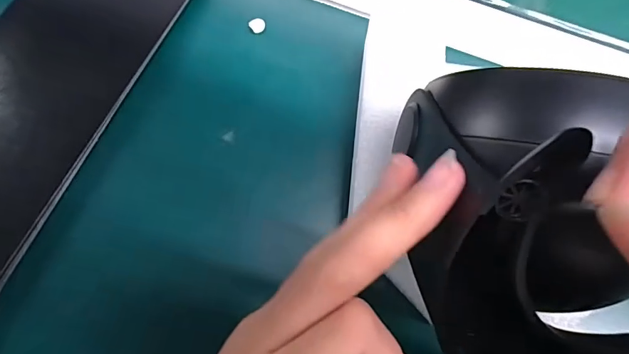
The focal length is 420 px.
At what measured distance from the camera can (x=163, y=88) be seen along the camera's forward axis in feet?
0.88

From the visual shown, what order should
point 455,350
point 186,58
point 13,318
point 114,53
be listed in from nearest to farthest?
point 455,350 < point 13,318 < point 186,58 < point 114,53

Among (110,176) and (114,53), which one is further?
(114,53)

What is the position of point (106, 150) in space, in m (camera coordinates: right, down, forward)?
(-0.125, -0.016, 0.255)

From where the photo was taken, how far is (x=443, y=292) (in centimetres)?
13.7

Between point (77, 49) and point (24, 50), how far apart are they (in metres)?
0.03

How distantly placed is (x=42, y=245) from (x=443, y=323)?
0.723 ft

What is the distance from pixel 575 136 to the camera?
96mm

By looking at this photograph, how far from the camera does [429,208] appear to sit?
113mm

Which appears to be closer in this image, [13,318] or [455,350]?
[455,350]

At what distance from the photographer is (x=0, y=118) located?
27.8 centimetres

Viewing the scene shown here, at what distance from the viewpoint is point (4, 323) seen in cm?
23.0

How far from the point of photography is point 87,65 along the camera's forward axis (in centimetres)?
31.9

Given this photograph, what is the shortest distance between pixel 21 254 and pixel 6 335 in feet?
0.14

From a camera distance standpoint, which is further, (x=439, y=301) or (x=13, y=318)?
(x=13, y=318)

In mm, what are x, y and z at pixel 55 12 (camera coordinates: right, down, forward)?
(-181, -116, 294)

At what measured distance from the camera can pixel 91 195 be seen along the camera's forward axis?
0.816ft

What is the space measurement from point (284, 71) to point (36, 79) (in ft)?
0.57

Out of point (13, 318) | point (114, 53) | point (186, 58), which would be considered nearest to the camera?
point (13, 318)

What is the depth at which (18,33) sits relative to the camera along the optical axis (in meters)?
0.28

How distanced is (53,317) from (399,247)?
8.37 inches

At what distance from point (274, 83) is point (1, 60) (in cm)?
17.6

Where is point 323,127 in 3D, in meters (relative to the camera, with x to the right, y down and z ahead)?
(0.005, -0.031, 0.262)
